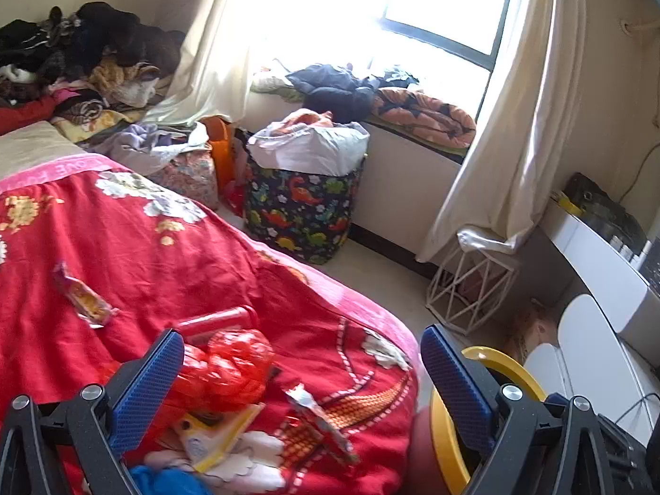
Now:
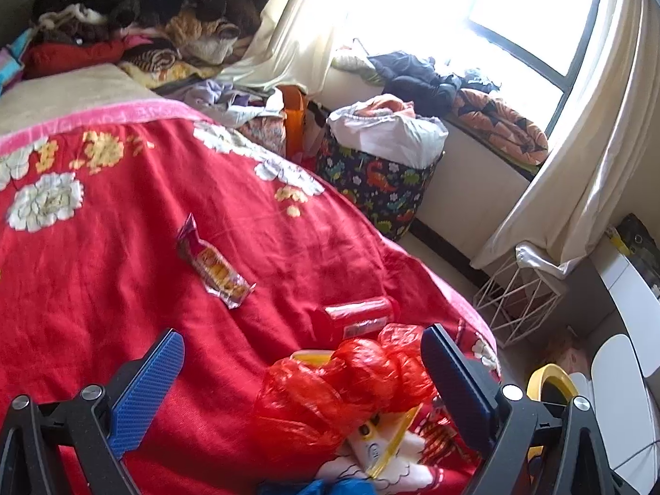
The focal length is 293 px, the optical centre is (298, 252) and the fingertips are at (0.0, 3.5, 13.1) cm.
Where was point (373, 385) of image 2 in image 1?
[179, 384]
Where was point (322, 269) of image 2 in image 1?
[187, 289]
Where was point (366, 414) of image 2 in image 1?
[177, 410]
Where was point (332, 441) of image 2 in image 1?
[150, 433]
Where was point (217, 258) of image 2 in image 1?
[85, 289]
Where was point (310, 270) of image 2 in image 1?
[174, 291]
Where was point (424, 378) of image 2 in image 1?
[237, 377]
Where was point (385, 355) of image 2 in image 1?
[203, 358]
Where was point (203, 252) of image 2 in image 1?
[73, 286]
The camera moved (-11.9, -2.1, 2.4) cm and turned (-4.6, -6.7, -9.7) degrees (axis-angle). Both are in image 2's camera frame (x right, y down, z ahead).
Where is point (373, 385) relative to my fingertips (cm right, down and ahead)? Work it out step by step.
In image 1: (179, 384)
Lens distortion: too large to triangulate
Depth by eye ≈ 16.1 cm
Right of the camera ≈ 4.6 cm
Down from the camera ≈ 8.1 cm
Offset = (right, down, depth) − fingertips = (4.6, 8.1, 16.1) − (0.0, 3.5, 13.1) = (4.6, 4.6, 3.0) cm
Would closing now pinch that exact spot? no
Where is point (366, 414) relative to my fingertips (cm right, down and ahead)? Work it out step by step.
In image 1: (177, 410)
Lens distortion: too large to triangulate
Depth by eye ≈ 15.7 cm
Right of the camera ≈ 4.1 cm
Down from the camera ≈ 10.0 cm
Offset = (right, down, depth) − fingertips = (4.1, 10.0, 15.7) − (0.0, 3.5, 13.1) = (4.1, 6.5, 2.6) cm
Would closing now pinch that exact spot? no
